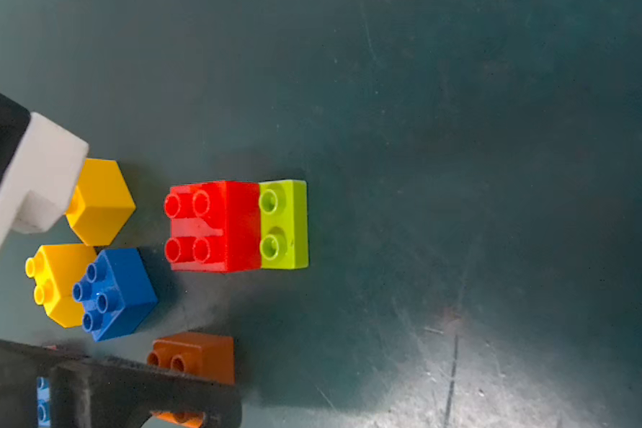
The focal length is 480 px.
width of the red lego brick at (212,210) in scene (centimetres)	3.8
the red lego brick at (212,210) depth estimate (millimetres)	187
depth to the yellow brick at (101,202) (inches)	9.6
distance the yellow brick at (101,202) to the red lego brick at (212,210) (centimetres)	8.7
